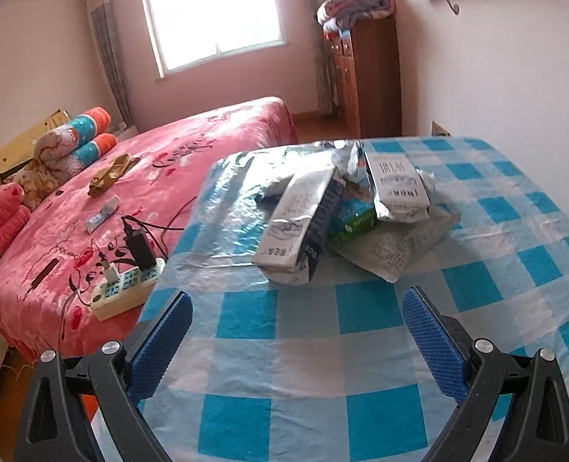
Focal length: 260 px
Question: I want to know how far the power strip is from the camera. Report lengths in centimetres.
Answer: 39.7 centimeters

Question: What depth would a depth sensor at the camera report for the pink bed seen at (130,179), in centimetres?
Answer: 93.3 centimeters

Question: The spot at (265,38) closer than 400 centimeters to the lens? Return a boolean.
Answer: true

